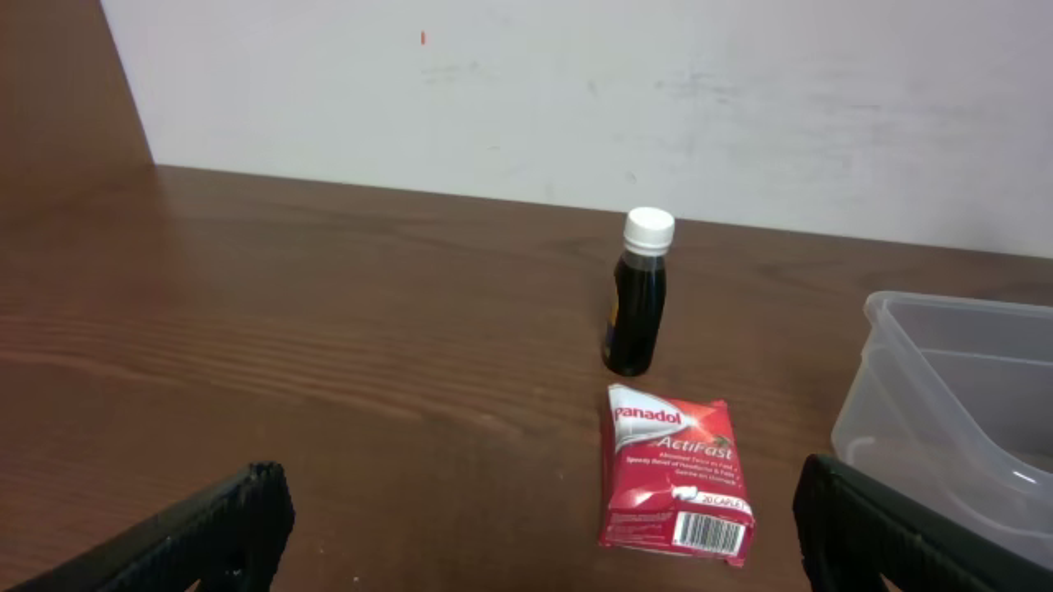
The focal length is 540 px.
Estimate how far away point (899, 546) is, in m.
0.064
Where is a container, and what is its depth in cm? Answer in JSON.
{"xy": [945, 421], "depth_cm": 22.2}
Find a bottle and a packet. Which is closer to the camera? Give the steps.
Bottle: at (634, 321), depth: about 34.6 cm
Packet: at (678, 510), depth: about 24.9 cm
Comparison: 24.9 < 34.6
Closer: packet
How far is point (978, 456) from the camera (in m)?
0.205
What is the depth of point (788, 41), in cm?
47.7
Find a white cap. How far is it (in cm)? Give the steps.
Location: (649, 222)
Edge pixels: (624, 231), (673, 231)
Size in pixels = 673 - 624 = 49 px
Physical size: about 2.9 cm
Depth = focal length * physical size / size in pixels = 540 * 2.9 / 49 = 32.0 cm
